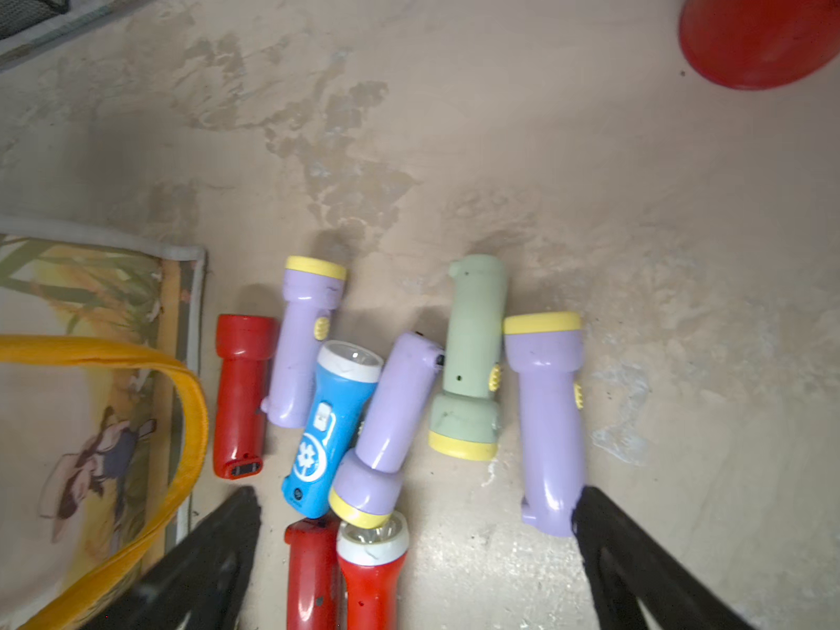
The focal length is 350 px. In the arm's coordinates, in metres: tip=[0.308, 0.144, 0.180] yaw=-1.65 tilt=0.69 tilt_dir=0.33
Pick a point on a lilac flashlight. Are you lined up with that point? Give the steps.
Lilac flashlight: at (369, 478)
Spot straight below the gripper: (485, 439)
Gap right in the image ≈ -0.075 m
Gap up in the image ≈ -0.026 m
Image right, in the arm's axes = (cos(yaw), sin(yaw)) = (cos(-1.65), sin(-1.65)) = (-0.079, -0.997)
Image up, in the arm's axes = (-sin(yaw), cos(yaw)) = (0.997, -0.079)
Move = gap right × image right + gap up × image up = -0.075 × (-0.079, -0.997) + (-0.026) × (0.997, -0.079) = (-0.020, 0.077) m
New position = tip + move = (0.308, 0.144) + (-0.020, 0.077) = (0.288, 0.221) m
Distance to move = √((-0.020)² + 0.077²) = 0.080 m
Lined up (within 0.02 m)? 0.080 ≥ 0.02, so no
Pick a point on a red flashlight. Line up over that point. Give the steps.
Red flashlight: at (247, 335)
Spot straight below the gripper: (485, 439)
Gap right in the image ≈ -0.180 m
Gap up in the image ≈ 0.062 m
Image right, in the arm's axes = (cos(yaw), sin(yaw)) = (cos(-1.65), sin(-1.65)) = (-0.079, -0.997)
Image up, in the arm's axes = (-sin(yaw), cos(yaw)) = (0.997, -0.079)
Move = gap right × image right + gap up × image up = -0.180 × (-0.079, -0.997) + 0.062 × (0.997, -0.079) = (0.076, 0.175) m
New position = tip + move = (0.308, 0.144) + (0.076, 0.175) = (0.384, 0.319) m
Distance to move = √(0.076² + 0.175²) = 0.191 m
Lined up before the move (within 0.02 m)? 0.191 ≥ 0.02, so no
